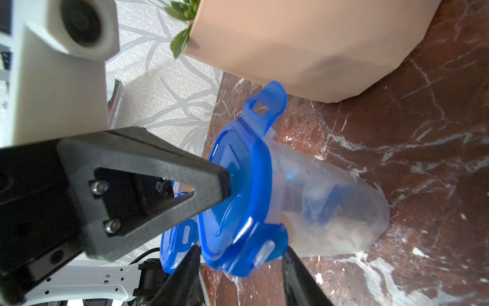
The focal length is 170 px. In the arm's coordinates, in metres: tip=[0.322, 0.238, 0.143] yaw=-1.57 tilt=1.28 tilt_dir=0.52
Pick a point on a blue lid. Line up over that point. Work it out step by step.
Blue lid: pixel (238, 185)
Spot straight below the gripper: (239, 252)
Error right in the picture ≈ 0.016 m
Error up in the picture ≈ 0.029 m
Picture right, in the arm's axes = (cos(yaw), sin(yaw)) = (cos(-1.57), sin(-1.57)) = (0.001, -1.000)
Picture up, in the arm's axes = (-sin(yaw), cos(yaw)) = (1.000, 0.001)
Move = error right · picture right + error up · picture up = 0.016 · (0.001, -1.000) + 0.029 · (1.000, 0.001) = (0.029, -0.016) m
Target = tip + move = (0.322, 0.238) + (0.029, -0.016) = (0.351, 0.222) m
Distance to move = √(0.029² + (-0.016)²) = 0.033 m
Lined up before moving (within 0.02 m)? 0.033 ≥ 0.02, so no
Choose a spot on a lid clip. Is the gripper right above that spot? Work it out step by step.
Lid clip: pixel (264, 252)
Spot straight below the gripper: (239, 252)
Error right in the picture ≈ 0.022 m
Error up in the picture ≈ -0.001 m
Picture right, in the arm's axes = (cos(yaw), sin(yaw)) = (cos(-1.57), sin(-1.57)) = (0.001, -1.000)
Picture up, in the arm's axes = (-sin(yaw), cos(yaw)) = (1.000, 0.001)
Move = error right · picture right + error up · picture up = 0.022 · (0.001, -1.000) + (-0.001) · (1.000, 0.001) = (-0.001, -0.022) m
Target = tip + move = (0.322, 0.238) + (-0.001, -0.022) = (0.321, 0.216) m
Distance to move = √((-0.001)² + (-0.022)²) = 0.022 m
Lined up (within 0.02 m)? 0.022 ≥ 0.02, so no
